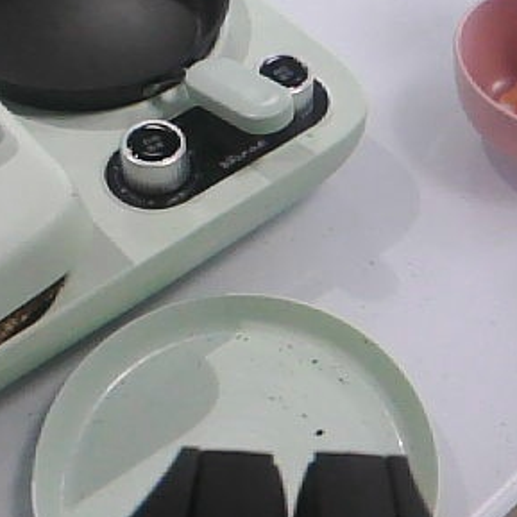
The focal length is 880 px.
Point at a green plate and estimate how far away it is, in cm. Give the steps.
Location: (242, 374)
Opposite edges: (34, 457), (406, 377)
Span in the image = √((406 − 34)² + (457 − 377)²) = 381 px
Real span ≈ 18.1 cm
Depth = focal length × real span ÷ span in the image = 880 × 18.1 ÷ 381 = 41.8 cm
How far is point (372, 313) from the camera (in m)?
0.479
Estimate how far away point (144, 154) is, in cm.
42.7
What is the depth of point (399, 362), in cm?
46.2
